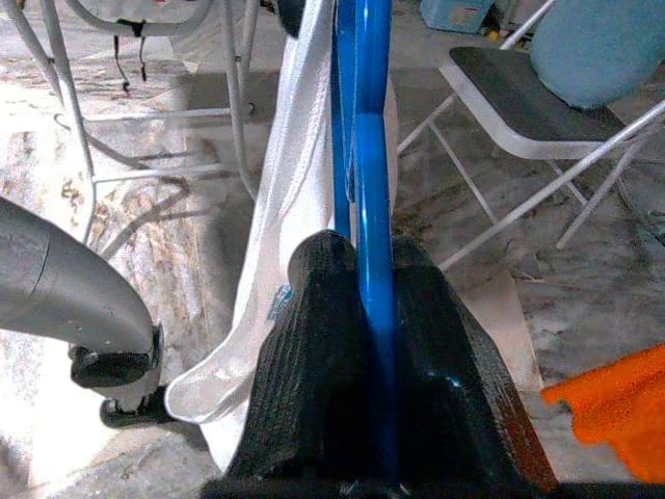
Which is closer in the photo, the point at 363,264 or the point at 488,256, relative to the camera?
the point at 363,264

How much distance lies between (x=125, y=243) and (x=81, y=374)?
574mm

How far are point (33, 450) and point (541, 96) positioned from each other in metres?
1.202

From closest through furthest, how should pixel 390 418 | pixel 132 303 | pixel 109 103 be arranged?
pixel 390 418
pixel 132 303
pixel 109 103

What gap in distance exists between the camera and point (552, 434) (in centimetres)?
85.6

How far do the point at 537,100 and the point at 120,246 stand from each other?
3.233 feet

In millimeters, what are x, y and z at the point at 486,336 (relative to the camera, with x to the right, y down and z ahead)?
(24, 14, 64)

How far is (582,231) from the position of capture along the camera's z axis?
1.240 m

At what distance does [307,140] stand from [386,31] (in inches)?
3.04

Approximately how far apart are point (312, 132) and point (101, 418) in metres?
0.781

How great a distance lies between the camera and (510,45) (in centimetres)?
103.0

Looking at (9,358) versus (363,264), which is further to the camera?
(9,358)

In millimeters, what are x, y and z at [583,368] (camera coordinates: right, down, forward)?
(584, 288, 956)

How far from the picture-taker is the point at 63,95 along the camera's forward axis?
2.763 ft

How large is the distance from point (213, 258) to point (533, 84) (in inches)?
32.57

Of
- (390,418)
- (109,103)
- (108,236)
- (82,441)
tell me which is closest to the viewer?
(390,418)

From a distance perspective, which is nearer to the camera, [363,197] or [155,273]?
[363,197]

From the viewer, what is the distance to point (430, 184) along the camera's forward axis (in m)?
1.226

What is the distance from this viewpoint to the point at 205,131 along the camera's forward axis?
124.5 centimetres

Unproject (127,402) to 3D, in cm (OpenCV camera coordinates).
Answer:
(-31.3, 24.3, 63.3)

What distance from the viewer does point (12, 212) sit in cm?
32.4

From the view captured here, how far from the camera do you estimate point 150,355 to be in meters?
0.517

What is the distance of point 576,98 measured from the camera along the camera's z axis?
0.880m
